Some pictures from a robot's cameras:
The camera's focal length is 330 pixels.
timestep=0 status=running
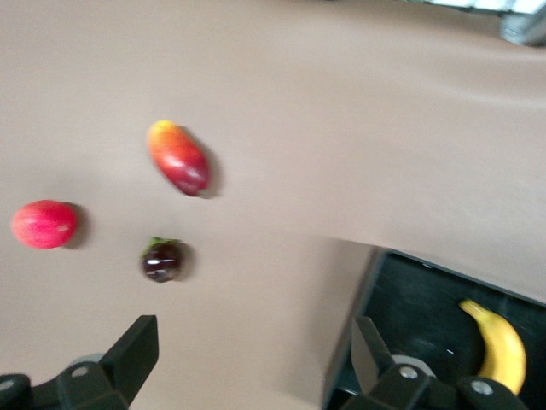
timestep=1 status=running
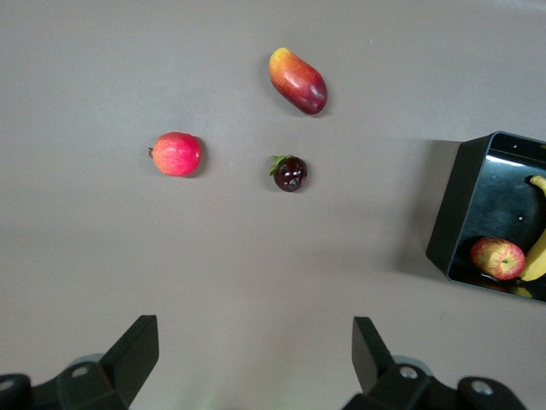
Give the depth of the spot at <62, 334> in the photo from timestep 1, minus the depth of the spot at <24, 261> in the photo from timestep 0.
10.7 cm

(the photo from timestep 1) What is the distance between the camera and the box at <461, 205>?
approx. 52.8 cm

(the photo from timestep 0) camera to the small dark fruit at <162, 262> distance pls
approx. 47.0 cm

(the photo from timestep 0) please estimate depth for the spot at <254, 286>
approx. 50.4 cm

